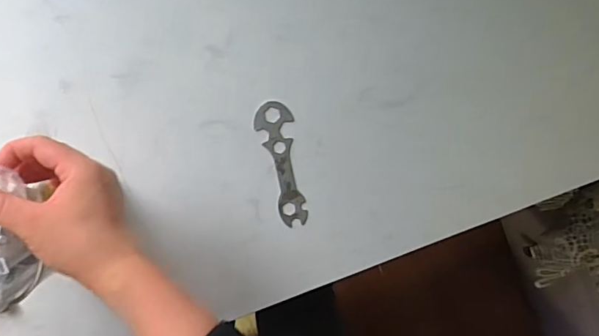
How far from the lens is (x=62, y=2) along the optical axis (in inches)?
18.06

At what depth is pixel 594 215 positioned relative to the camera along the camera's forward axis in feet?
2.348

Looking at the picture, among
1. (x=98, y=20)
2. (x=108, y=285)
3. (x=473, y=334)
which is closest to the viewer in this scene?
(x=108, y=285)

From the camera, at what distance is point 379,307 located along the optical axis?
1.281 m

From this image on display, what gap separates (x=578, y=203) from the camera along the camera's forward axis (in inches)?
28.67

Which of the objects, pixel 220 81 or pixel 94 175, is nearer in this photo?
pixel 94 175

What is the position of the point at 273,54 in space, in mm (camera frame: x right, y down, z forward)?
(-26, -113, 478)

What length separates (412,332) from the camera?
1.263m

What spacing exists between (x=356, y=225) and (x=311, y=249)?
54 mm

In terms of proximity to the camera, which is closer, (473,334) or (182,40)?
(182,40)

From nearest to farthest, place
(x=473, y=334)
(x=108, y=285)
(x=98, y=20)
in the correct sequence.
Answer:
1. (x=108, y=285)
2. (x=98, y=20)
3. (x=473, y=334)

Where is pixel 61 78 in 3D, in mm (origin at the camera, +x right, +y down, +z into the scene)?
(-237, -89, 469)

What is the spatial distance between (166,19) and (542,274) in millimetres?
666

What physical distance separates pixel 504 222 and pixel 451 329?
31.6cm

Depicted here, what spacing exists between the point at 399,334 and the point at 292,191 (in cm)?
91.9

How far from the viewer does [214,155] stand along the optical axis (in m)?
0.490

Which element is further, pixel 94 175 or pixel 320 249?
pixel 320 249

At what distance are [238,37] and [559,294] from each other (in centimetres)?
89.3

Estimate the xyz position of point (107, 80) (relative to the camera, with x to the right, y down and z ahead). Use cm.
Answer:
(-19.2, -8.7, 47.4)

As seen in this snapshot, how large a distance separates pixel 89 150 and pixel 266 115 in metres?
0.181

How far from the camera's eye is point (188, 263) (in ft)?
1.618

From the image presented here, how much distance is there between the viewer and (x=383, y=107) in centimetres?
49.4

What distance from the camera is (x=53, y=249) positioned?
0.292m
